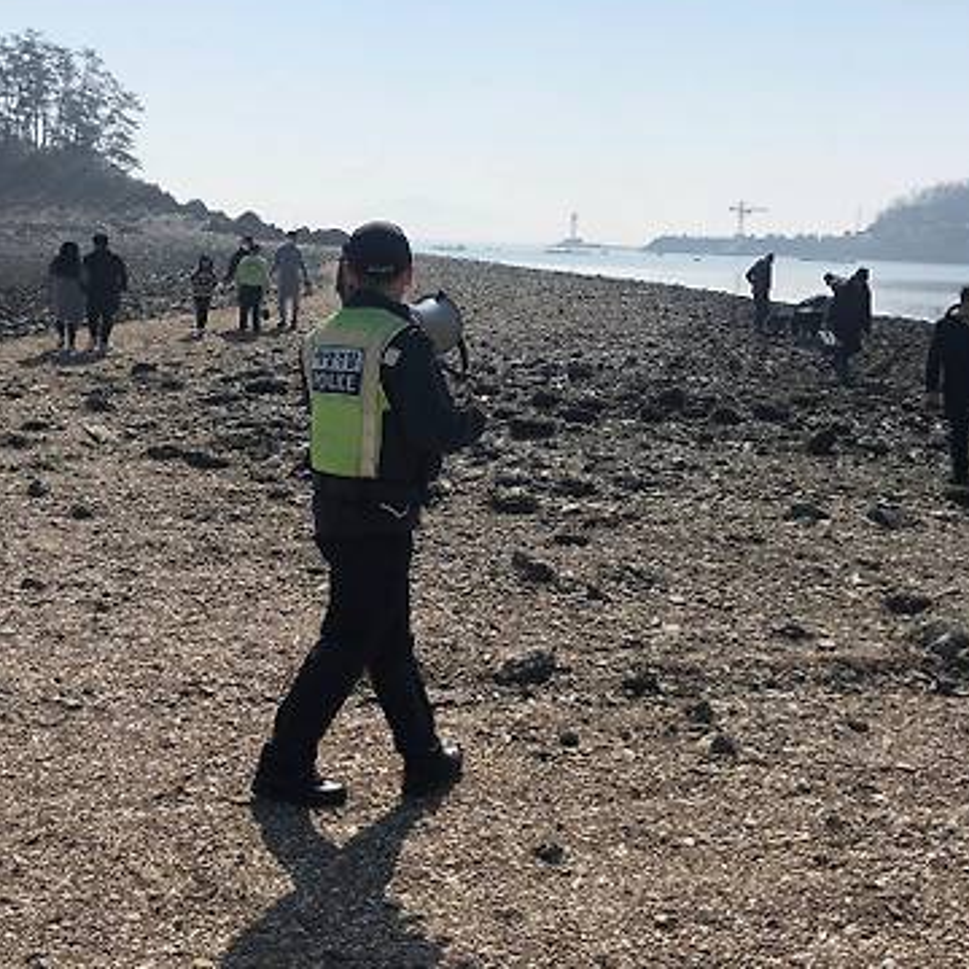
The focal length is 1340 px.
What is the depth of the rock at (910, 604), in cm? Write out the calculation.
Endpoints: (882, 600), (932, 604)
True size ≈ 34.3 cm
Size in the image = √((932 - 882)² + (604 - 600)²) = 50 px
Depth = focal length · true size / size in the image = 1340 · 34.3 / 50 = 919.2 cm
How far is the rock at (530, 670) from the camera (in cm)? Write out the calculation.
Endpoints: (494, 681), (557, 659)
True size ≈ 36.5 cm
Size in the image = √((557 - 494)² + (681 - 659)²) = 67 px
Depth = focal length · true size / size in the image = 1340 · 36.5 / 67 = 730.0 cm
